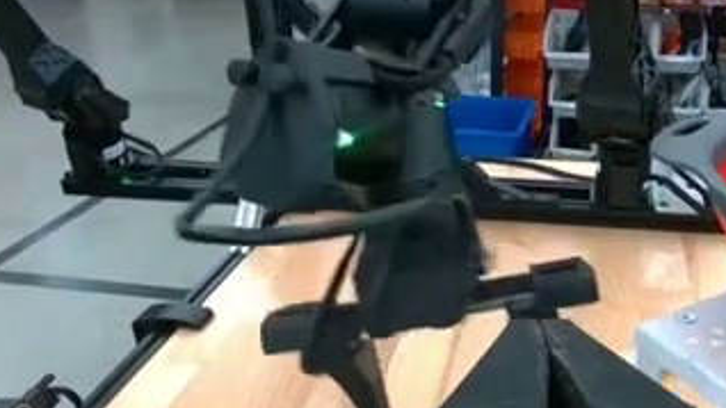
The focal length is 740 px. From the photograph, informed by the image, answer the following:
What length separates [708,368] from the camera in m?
0.300

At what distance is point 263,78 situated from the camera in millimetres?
331

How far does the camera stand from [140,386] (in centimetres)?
55.6

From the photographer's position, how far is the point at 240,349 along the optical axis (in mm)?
587

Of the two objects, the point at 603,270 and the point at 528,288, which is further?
the point at 603,270

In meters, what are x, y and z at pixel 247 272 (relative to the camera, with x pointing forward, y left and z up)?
(0.703, 0.104, -0.064)

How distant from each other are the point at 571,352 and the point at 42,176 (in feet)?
11.836

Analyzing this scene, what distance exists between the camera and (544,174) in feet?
2.843

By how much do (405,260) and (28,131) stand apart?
4.098m

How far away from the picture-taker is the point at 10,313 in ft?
7.694

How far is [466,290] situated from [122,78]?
4491 millimetres

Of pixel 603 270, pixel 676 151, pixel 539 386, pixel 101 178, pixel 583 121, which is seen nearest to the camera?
pixel 539 386

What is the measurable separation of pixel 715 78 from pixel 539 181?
66.99 inches

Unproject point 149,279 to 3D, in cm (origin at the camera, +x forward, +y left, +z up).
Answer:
(248.8, 67.7, -24.6)

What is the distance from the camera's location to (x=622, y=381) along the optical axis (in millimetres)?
77

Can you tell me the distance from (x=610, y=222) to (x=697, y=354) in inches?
17.01

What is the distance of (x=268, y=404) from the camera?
0.525 m

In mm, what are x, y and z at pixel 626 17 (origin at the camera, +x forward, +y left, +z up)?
(614, -228, 162)

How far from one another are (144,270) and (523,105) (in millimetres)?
1390

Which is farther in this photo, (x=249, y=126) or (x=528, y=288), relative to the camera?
(x=528, y=288)

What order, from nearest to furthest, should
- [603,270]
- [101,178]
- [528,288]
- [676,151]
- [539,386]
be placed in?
[539,386]
[676,151]
[528,288]
[603,270]
[101,178]

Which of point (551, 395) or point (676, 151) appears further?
point (676, 151)

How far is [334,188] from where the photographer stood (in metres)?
0.337
